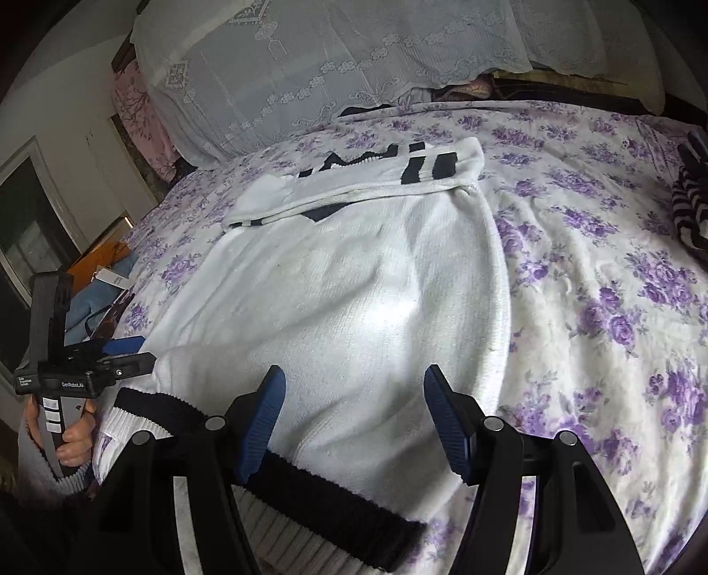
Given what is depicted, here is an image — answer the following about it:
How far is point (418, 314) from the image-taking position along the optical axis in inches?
6.31

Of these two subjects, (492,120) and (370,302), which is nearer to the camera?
(370,302)

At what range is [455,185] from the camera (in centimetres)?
24.2

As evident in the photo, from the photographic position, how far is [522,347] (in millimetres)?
122

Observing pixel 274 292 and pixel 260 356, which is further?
pixel 274 292

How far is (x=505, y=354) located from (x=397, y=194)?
0.200 metres

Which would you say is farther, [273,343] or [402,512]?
[273,343]

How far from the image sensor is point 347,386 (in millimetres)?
134

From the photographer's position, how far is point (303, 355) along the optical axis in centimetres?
14.1

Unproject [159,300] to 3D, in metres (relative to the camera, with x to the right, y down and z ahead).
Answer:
(-0.275, -0.002, 0.309)

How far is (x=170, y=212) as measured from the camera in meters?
0.759

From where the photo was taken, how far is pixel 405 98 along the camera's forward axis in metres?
0.591

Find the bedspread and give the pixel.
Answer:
(598,287)

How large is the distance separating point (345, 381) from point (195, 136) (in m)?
1.294

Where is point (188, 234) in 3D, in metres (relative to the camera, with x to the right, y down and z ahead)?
(-0.309, -0.123, 0.424)

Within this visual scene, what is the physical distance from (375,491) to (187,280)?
341 millimetres

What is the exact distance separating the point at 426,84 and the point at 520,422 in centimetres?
76.9

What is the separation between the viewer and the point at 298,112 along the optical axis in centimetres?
73.3
